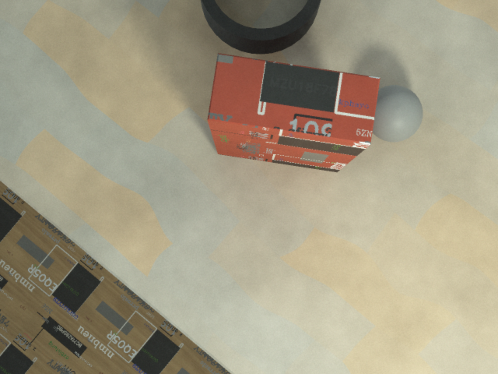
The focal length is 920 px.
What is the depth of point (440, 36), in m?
0.71
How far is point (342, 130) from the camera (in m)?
0.52
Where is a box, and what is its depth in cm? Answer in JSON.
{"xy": [290, 113], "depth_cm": 51.7}
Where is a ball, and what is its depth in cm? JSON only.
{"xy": [397, 114], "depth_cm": 66.8}
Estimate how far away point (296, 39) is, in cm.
70.3
